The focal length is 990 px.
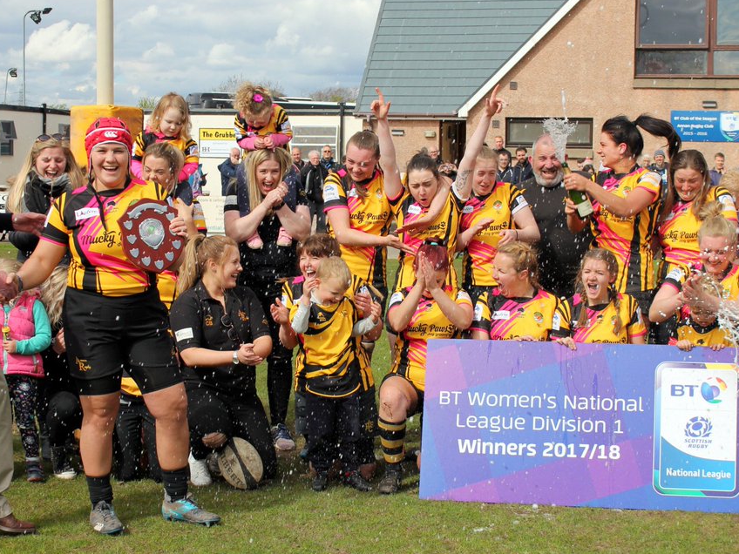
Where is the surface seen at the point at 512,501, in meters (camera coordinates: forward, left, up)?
(5.59, -0.81, -1.26)

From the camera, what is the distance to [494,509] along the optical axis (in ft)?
18.0

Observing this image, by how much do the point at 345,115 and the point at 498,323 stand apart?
21.1 m

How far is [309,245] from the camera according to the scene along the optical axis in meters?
6.22

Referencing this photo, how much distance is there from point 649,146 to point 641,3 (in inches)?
152

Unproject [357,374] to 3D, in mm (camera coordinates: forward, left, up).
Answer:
(5996, 71, -586)

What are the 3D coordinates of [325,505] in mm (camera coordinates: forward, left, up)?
(5542, 245, -1275)

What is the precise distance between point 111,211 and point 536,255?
8.36 feet

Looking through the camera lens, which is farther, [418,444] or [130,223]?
[418,444]

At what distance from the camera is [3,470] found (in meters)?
5.15

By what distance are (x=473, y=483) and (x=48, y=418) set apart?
8.54ft

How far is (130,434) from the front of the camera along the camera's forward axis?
6050 mm

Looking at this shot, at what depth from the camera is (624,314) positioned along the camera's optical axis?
19.2ft

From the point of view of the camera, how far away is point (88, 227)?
4.93m

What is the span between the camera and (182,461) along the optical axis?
17.2 ft

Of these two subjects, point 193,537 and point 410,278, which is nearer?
point 193,537

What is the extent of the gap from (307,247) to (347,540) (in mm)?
1985

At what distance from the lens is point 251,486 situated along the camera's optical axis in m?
5.88

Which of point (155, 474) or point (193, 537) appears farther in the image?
point (155, 474)

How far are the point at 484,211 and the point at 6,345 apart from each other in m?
3.12

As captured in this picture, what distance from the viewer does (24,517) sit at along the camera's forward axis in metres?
5.32
